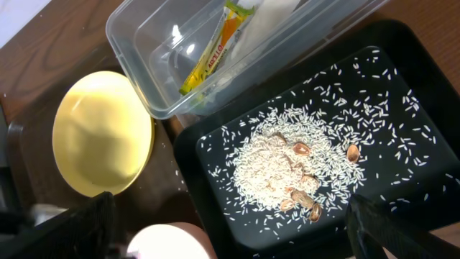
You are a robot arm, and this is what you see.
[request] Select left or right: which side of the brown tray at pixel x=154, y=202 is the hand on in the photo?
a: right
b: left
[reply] a
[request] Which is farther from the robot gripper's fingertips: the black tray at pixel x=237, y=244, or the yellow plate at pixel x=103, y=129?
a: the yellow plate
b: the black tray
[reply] a
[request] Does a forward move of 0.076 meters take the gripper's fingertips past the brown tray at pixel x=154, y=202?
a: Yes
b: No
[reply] b
